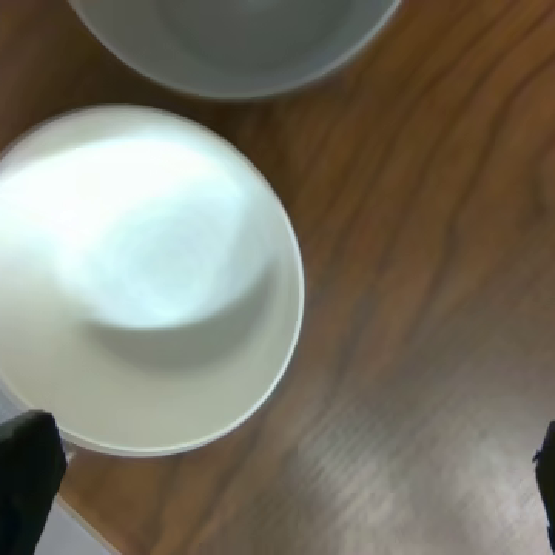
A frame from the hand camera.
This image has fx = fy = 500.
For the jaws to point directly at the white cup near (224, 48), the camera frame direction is up.
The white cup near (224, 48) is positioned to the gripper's left.
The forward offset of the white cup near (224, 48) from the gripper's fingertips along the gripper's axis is 0.144 m.
